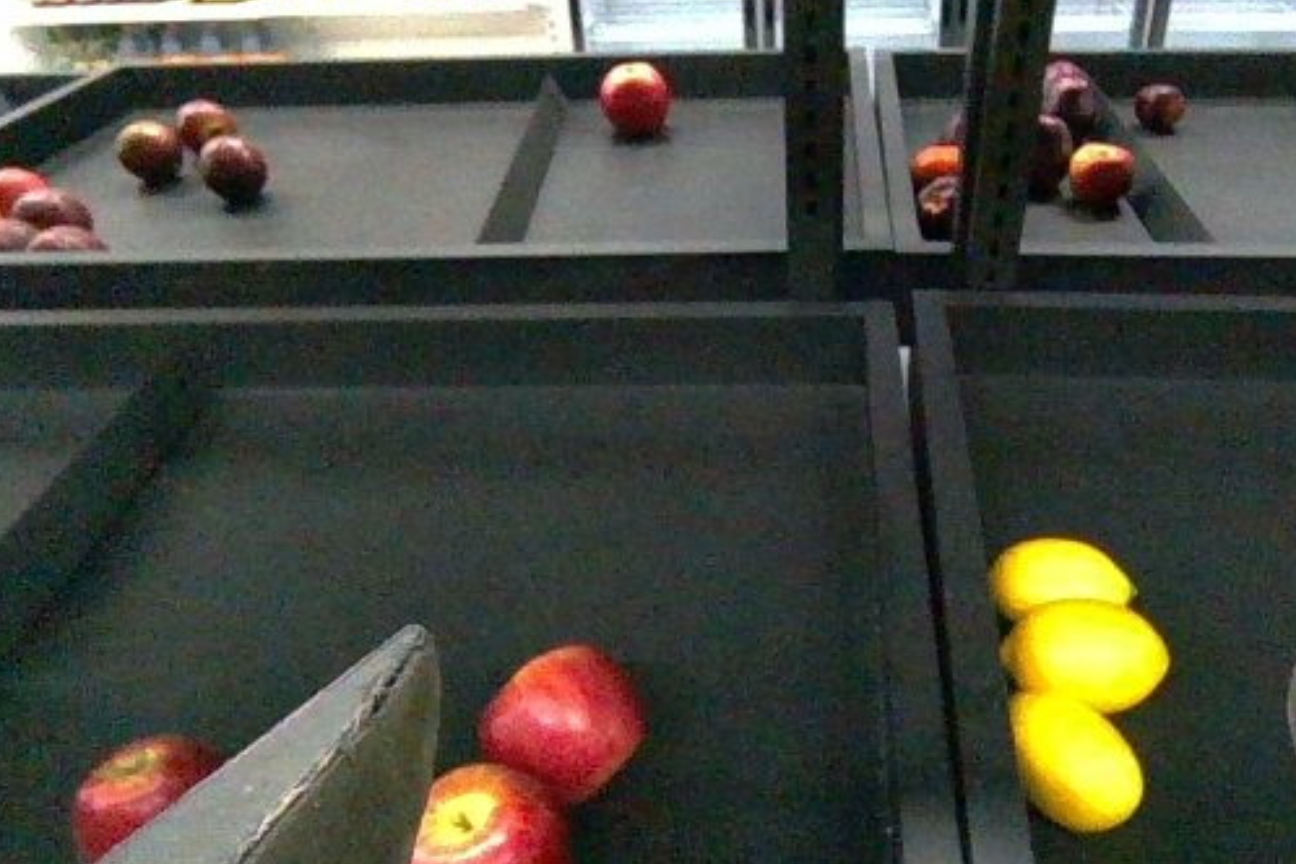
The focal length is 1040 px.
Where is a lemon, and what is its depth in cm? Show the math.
Position in the image: (1081, 776)
Edges: (1076, 701), (1076, 831)
Size in the image = 831 - 701 = 130 px
True size ≈ 6.7 cm
Depth = focal length * true size / size in the image = 1040 * 6.7 / 130 = 53.6 cm
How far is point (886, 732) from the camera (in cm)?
57.5
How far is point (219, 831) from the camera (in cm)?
7.1
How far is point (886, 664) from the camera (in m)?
0.586
